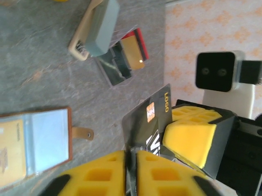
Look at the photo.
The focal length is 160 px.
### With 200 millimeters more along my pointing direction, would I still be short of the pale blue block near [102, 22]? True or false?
true

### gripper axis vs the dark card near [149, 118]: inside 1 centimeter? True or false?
false

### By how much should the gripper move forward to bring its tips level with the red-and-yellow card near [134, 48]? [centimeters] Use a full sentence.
For the fingertips to be even with the red-and-yellow card near [134, 48], the arm must advance 32.3 centimeters.

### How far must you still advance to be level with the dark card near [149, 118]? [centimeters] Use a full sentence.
The gripper's remaining advance to be level with the dark card near [149, 118] is 1.3 centimeters.

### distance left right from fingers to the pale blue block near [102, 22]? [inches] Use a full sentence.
The off-center distance of the pale blue block near [102, 22] from the gripper centerline is 2.0 inches left.

